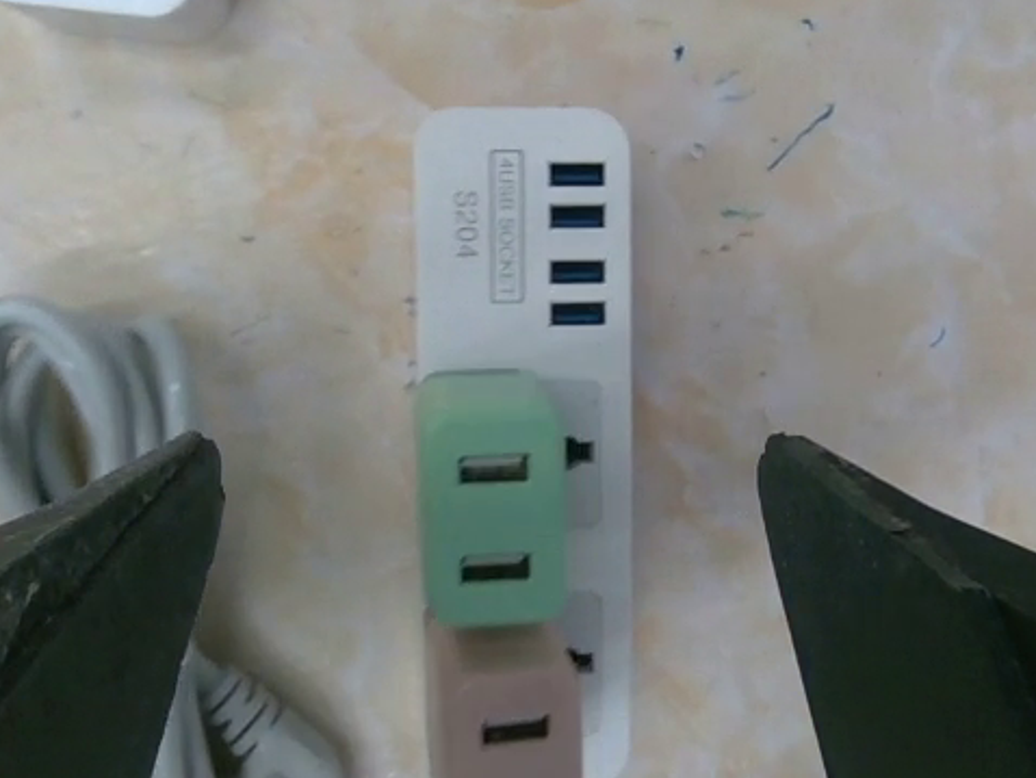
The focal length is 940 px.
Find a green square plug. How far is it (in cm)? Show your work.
Pixel: (490, 436)
Edges: (419, 501), (566, 496)
Apparent span = sqrt((566 - 419)^2 + (501 - 496)^2) = 147 px
Real span: about 2.6 cm
Distance from the camera = focal length * real span / apparent span = 940 * 2.6 / 147 = 16.6 cm
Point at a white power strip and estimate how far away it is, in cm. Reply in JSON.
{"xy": [523, 167], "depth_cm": 20.7}
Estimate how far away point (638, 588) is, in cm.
24.9
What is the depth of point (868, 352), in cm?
25.1
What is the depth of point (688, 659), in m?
0.252
